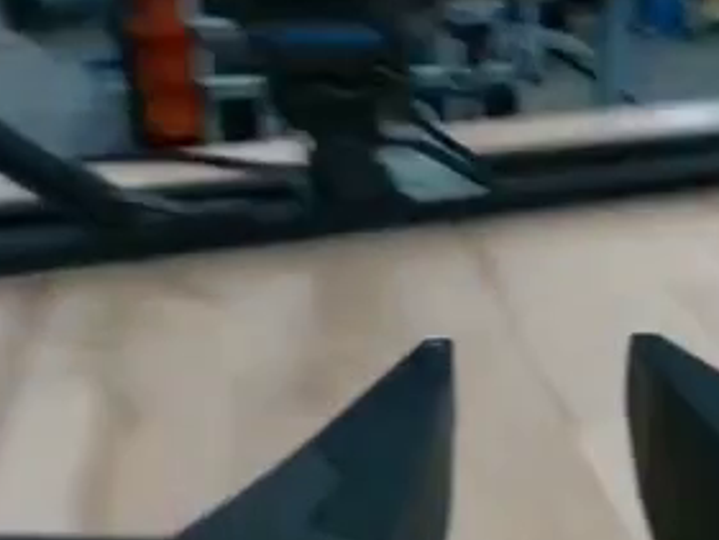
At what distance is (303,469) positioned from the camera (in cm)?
7.1

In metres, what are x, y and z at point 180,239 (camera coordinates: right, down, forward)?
(-0.103, -0.019, 0.507)

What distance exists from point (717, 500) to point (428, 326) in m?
0.348

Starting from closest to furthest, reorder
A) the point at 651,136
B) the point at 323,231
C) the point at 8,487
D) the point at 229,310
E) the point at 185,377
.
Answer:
the point at 8,487
the point at 185,377
the point at 229,310
the point at 323,231
the point at 651,136

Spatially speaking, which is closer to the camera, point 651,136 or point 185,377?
point 185,377

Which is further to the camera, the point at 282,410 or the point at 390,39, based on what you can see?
the point at 390,39

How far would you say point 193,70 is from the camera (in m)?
2.282

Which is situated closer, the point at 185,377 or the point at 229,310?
the point at 185,377

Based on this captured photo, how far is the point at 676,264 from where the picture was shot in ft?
1.505

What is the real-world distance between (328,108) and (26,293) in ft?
0.643

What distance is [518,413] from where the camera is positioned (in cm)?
35.7

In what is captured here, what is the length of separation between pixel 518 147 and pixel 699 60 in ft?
10.886

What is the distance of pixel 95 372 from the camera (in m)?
0.408

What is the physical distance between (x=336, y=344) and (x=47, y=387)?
13.2 centimetres

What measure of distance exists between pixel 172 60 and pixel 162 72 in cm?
4.7

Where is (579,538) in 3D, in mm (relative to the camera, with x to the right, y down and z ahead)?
(78, 95, 293)

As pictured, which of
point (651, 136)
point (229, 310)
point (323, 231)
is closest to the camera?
point (229, 310)

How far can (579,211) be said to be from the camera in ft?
1.733

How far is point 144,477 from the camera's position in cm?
34.2

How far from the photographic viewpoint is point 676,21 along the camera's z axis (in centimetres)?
357.9

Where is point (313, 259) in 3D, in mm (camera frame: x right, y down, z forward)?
(-25, -6, 495)

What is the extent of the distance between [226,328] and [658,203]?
0.288m

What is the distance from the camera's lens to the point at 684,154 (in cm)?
56.4
